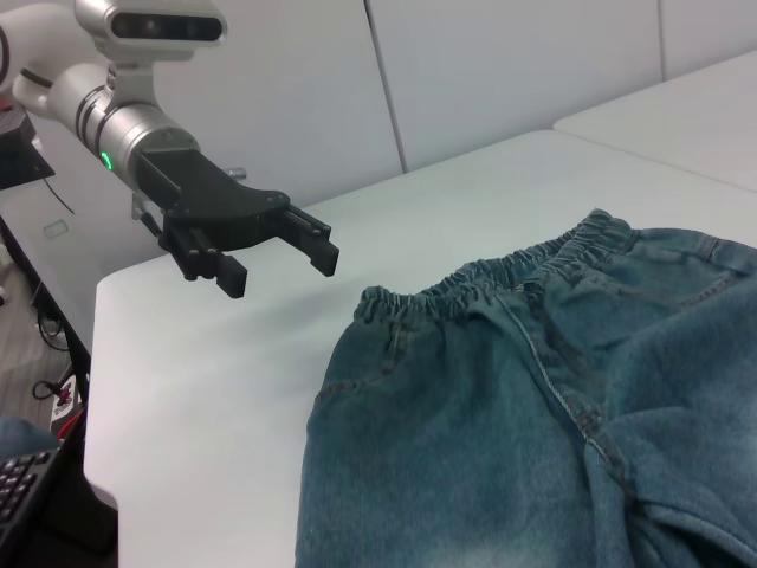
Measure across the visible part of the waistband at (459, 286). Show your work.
Real span: about 21.6 cm
Edge pixels: (365, 319), (629, 228)
Span in pixels = sqrt((629 - 365)^2 + (319 - 228)^2) = 279 px
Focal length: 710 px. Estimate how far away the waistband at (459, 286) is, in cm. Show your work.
Depth = focal length * real span / span in pixels = 710 * 21.6 / 279 = 55.0 cm
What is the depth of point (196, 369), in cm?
59.6
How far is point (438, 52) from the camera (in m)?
0.87
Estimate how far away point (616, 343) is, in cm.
46.2
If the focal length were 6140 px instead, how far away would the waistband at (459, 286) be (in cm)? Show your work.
Depth = focal length * real span / span in pixels = 6140 * 21.6 / 279 = 475.4 cm
